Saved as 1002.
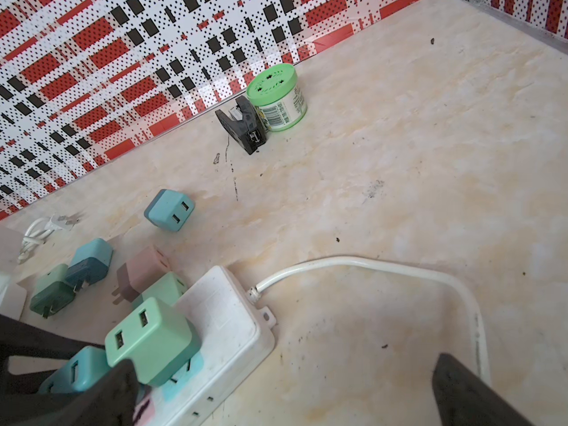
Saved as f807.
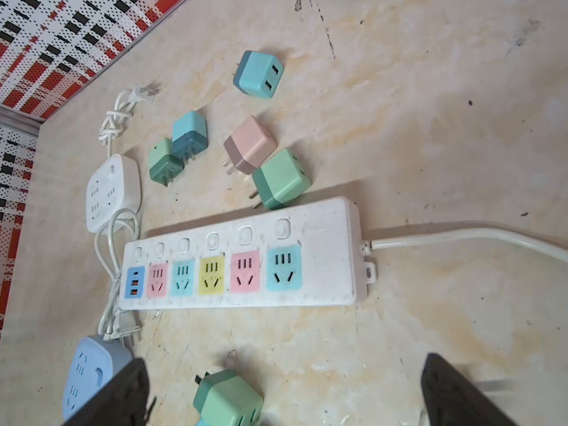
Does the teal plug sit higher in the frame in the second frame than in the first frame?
yes

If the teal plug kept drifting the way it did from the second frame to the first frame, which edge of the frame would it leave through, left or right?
left

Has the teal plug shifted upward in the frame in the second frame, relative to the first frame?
yes

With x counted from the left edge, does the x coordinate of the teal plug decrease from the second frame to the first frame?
yes

